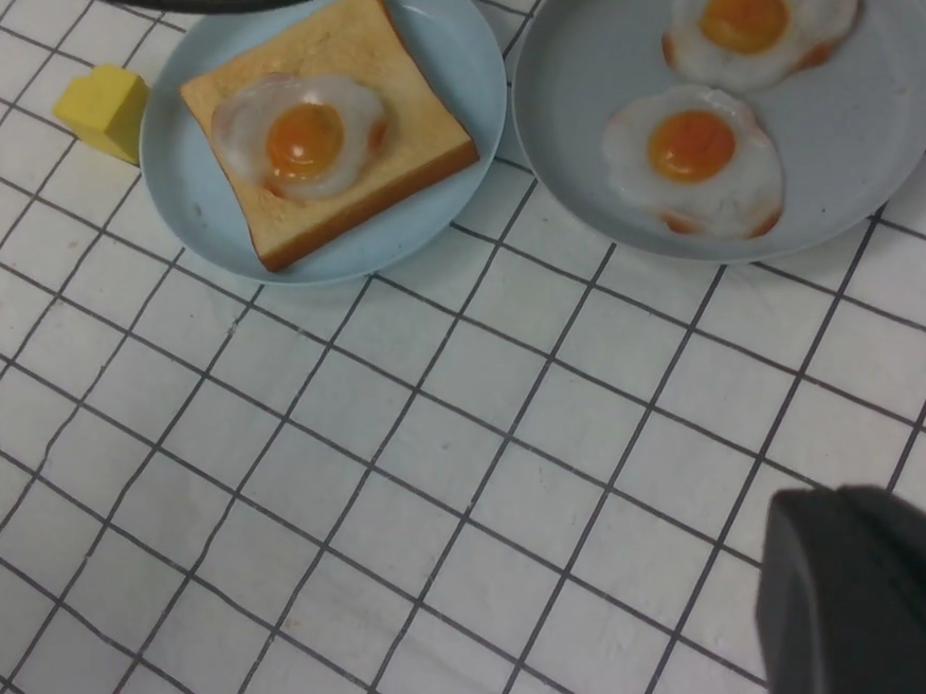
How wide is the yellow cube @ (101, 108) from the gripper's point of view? 0.040 m
